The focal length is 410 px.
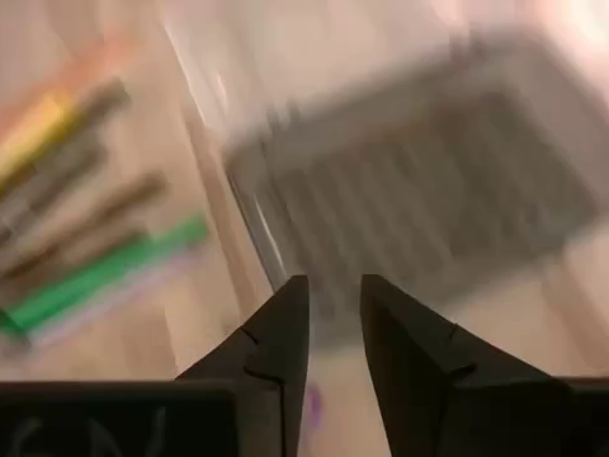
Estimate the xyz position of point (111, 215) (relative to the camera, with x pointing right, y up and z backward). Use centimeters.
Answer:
(-12.7, 0.9, -27.1)

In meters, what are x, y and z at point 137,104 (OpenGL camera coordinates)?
(-0.122, 0.091, -0.302)

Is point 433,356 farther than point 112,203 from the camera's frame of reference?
No

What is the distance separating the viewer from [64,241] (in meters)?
0.266

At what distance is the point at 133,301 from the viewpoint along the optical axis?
0.249m

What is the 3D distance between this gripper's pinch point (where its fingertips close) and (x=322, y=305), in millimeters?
135

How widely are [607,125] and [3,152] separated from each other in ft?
1.358

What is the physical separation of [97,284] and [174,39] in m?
0.197

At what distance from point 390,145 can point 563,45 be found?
151mm

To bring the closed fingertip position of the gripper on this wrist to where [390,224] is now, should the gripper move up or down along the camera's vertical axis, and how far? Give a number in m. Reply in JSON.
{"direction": "up", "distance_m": 0.021}

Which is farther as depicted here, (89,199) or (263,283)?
(89,199)

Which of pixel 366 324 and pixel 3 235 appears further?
pixel 3 235

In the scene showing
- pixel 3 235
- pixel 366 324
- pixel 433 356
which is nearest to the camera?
pixel 433 356

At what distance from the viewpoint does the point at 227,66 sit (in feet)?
1.012

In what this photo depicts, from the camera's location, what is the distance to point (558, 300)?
23.2 centimetres

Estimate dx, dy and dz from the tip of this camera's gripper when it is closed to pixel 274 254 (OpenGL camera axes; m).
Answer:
(-0.028, 0.002, -0.145)

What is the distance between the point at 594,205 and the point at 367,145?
14.2 centimetres

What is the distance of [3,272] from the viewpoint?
0.258 metres

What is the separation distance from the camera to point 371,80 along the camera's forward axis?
29.4 cm

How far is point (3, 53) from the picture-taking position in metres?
0.327

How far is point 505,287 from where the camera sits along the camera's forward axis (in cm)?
23.7

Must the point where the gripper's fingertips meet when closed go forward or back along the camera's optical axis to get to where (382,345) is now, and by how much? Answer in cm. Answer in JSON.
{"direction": "back", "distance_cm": 2.0}

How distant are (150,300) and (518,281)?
217 mm

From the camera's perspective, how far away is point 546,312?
0.230m

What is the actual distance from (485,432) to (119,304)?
0.788ft

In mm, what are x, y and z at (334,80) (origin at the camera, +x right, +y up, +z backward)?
(21, 106, -297)

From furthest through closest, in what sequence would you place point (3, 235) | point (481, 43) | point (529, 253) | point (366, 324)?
point (481, 43), point (3, 235), point (529, 253), point (366, 324)
